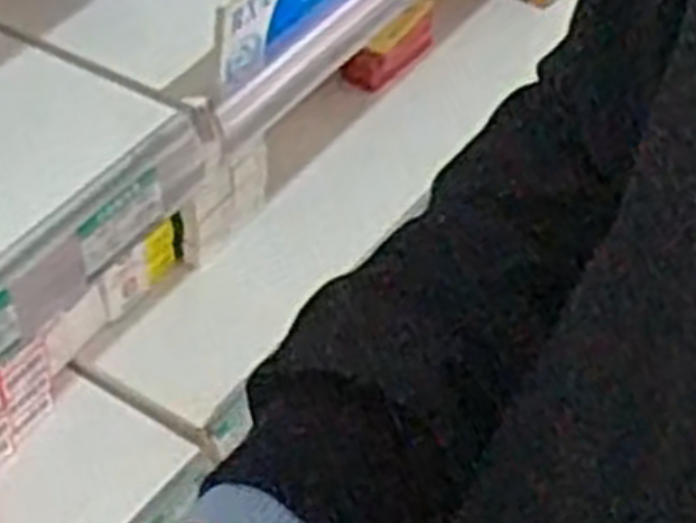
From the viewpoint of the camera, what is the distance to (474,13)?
50.27 inches

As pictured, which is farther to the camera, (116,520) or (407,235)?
(116,520)

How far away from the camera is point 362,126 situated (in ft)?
3.74

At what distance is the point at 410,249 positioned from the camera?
0.42m

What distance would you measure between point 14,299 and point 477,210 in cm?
25.3

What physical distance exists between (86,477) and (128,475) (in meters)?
0.03

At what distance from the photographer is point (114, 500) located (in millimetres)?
823

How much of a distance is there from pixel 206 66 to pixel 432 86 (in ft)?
1.73

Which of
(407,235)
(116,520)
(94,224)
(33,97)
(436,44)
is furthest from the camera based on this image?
(436,44)

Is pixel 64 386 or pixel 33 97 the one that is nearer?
pixel 33 97

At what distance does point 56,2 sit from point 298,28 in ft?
0.50

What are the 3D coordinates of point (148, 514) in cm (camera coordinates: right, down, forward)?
(-13.4, 17.1, 82.0)

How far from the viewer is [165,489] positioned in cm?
83.4

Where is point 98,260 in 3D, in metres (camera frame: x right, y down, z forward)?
(-0.124, -0.001, 0.610)

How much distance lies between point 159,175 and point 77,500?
288 mm

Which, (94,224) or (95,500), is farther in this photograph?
(95,500)

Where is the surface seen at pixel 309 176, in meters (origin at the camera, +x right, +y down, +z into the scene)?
(-0.034, -0.073, 1.068)

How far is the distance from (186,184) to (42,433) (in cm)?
27.9

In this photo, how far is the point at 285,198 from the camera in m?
1.04

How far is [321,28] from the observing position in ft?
2.39

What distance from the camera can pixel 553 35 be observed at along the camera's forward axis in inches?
50.30

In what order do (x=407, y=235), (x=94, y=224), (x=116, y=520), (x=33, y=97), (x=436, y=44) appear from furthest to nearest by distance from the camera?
(x=436, y=44) → (x=116, y=520) → (x=33, y=97) → (x=94, y=224) → (x=407, y=235)

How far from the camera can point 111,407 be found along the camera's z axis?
2.882ft
